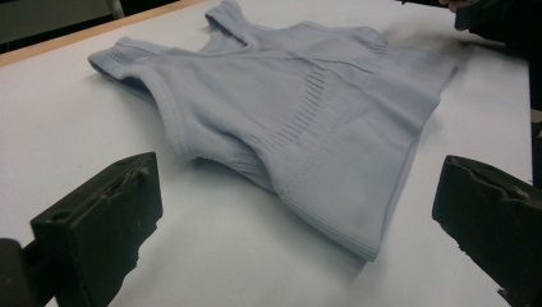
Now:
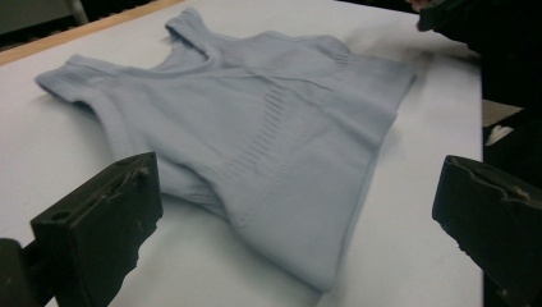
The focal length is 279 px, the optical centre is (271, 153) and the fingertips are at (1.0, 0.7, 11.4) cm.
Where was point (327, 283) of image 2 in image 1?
[372, 251]
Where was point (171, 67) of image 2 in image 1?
[212, 51]
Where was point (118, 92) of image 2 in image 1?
[166, 67]
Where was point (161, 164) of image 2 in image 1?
[207, 132]
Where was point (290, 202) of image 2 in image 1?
[333, 175]
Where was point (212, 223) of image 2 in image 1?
[253, 192]
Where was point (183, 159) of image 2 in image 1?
[229, 127]
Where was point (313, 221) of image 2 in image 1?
[356, 194]
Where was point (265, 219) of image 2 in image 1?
[309, 187]
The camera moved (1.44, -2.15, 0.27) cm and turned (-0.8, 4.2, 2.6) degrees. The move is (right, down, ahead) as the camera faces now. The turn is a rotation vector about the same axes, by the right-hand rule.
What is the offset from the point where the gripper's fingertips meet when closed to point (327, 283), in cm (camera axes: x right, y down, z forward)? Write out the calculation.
In image 1: (372, 251)
Lens distortion: small
With the camera's turn undone = (372, 251) rotated by (0.8, -4.2, -2.6) degrees = (353, 240)
Disparity in y = 240 − 283 = -43 px
Pixels from centre = 240 − 153 = 87 px
Depth = (focal length × move down − pixels from centre × move ahead) ÷ disparity = (279 × (-2.15) − 87 × 0.27) ÷ (-43) = (-599.85 − 23.49) ÷ (-43) = -623.34 ÷ (-43) = 14.5 cm
Right of the camera = (x − centre x) × depth ÷ focal length = (327 − 271) × 14.5 ÷ 279 = 2.9 cm
Down from the camera = (y − centre y) × depth ÷ focal length = (283 − 153) × 14.5 ÷ 279 = 6.8 cm
Offset = (right, down, depth) − fingertips = (2.9, 6.8, 14.5) − (1.0, 0.7, 11.4) = (1.9, 6.1, 3.1) cm
Would closing now pinch that exact spot? no
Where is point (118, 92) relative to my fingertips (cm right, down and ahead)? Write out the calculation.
In image 1: (166, 67)
Lens distortion: small
With the camera's turn undone = (166, 67) rotated by (0.8, -4.2, -2.6) degrees = (137, 65)
Disparity in y = 65 − 92 = -27 px
Pixels from centre = 65 − 153 = -88 px
Depth = (focal length × move down − pixels from centre × move ahead) ÷ disparity = (279 × (-2.15) − (-88) × 0.27) ÷ (-27) = (-599.85 − (-23.76)) ÷ (-27) = -576.09 ÷ (-27) = 21.3 cm
Right of the camera = (x − centre x) × depth ÷ focal length = (118 − 271) × 21.3 ÷ 279 = -11.7 cm
Down from the camera = (y − centre y) × depth ÷ focal length = (92 − 153) × 21.3 ÷ 279 = -4.7 cm
Offset = (right, down, depth) − fingertips = (-11.7, -4.7, 21.3) − (1.0, 0.7, 11.4) = (-12.7, -5.4, 9.9) cm
Would closing now pinch that exact spot? no
